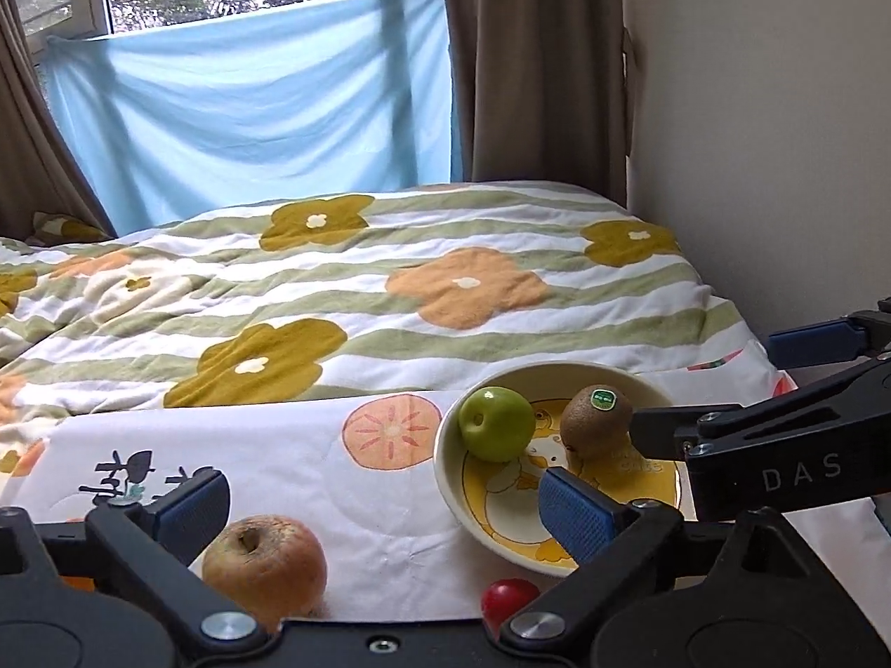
After a quarter turn clockwise of the image, which of the green apple seen at (x=496, y=416) or the red apple seen at (x=265, y=562) lies closer to the left edge? Answer in JSON.
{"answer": "the red apple"}
If a scanner read this picture from top to bottom, which of the red apple seen at (x=265, y=562) or the green apple seen at (x=496, y=416) would get scanned first? Answer in JSON.
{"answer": "the green apple"}
Scanning the image like a line of English text, which would you come to first, the red apple seen at (x=265, y=562) or the green apple seen at (x=496, y=416)? Answer in JSON.
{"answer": "the red apple"}
Along the image's horizontal, which way should someone push the red apple seen at (x=265, y=562) to move it toward the green apple seen at (x=496, y=416), right or left? Answer in JSON.
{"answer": "right"}
